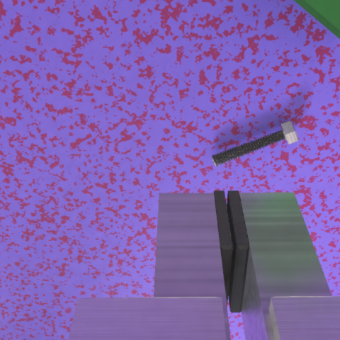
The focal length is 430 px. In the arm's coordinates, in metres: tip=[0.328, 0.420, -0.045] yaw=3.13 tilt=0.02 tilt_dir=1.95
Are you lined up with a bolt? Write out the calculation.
Bolt: pixel (258, 144)
Spot straight below the gripper: (210, 127)
Gap right in the image ≈ 0.014 m
Gap up in the image ≈ -0.003 m
Image right, in the arm's axes = (cos(yaw), sin(yaw)) = (cos(3.13), sin(3.13)) = (-1.000, 0.012)
Image up, in the arm's axes = (-sin(yaw), cos(yaw)) = (-0.012, -1.000)
Move = gap right × image right + gap up × image up = 0.014 × (-1.000, 0.012) + (-0.003) × (-0.012, -1.000) = (-0.014, 0.003) m
Goal = tip + move = (0.328, 0.420) + (-0.014, 0.003) = (0.314, 0.423) m
Length of the move = √((-0.014)² + 0.003²) = 0.014 m
Lined up (within 0.02 m)? 0.014 < 0.02, so yes
